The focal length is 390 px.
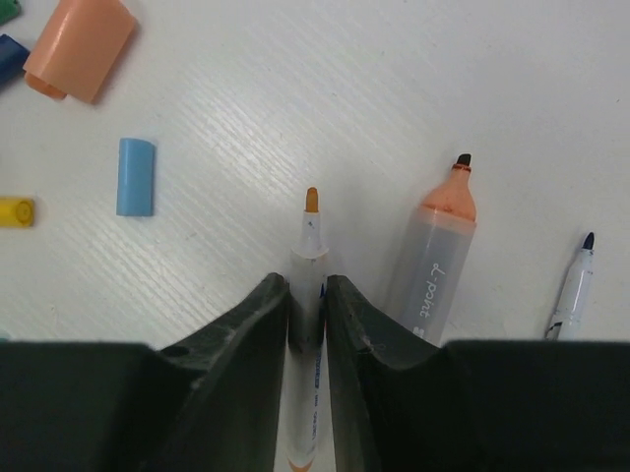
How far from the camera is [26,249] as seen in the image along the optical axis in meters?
0.158

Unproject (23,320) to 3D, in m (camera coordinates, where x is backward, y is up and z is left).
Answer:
(-0.159, -0.036, 0.120)

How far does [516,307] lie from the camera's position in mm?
161

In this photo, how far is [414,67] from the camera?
6.12 inches

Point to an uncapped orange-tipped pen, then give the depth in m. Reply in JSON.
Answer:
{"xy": [310, 247], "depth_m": 0.124}

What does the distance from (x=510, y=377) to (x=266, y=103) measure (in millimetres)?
144

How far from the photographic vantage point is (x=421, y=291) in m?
0.147

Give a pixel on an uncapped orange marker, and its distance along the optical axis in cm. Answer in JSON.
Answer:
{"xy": [440, 256], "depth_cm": 14.6}

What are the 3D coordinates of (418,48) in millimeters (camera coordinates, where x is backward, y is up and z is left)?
(-155, 75, -43)

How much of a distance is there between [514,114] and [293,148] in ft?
0.299

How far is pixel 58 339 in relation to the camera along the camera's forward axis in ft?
0.527

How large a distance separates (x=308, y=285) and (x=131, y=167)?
0.083m

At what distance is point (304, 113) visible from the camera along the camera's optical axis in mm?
156

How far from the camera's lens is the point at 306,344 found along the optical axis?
5.16 inches

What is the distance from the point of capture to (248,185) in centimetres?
15.7

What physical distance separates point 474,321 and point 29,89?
20.6cm
